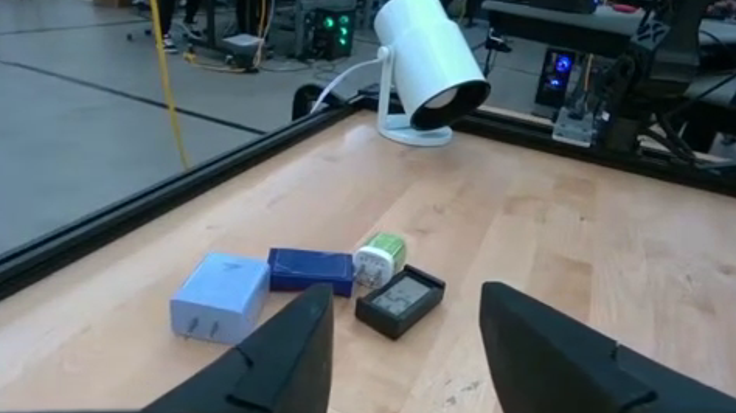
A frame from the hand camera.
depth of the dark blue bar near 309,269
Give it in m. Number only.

0.359

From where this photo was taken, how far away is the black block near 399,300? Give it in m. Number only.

0.344

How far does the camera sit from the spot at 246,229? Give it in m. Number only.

0.426

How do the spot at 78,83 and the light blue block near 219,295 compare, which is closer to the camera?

light blue block near 219,295

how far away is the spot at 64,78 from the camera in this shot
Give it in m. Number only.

3.484

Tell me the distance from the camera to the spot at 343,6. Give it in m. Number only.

4.922

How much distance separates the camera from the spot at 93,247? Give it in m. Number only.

0.370

